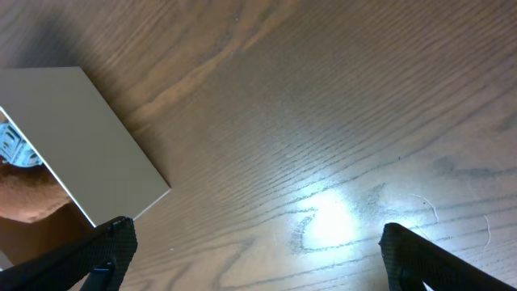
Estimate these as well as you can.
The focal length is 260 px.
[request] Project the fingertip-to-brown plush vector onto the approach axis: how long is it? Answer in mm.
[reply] 177 mm.
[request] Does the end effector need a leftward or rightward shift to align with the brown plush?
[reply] Left.
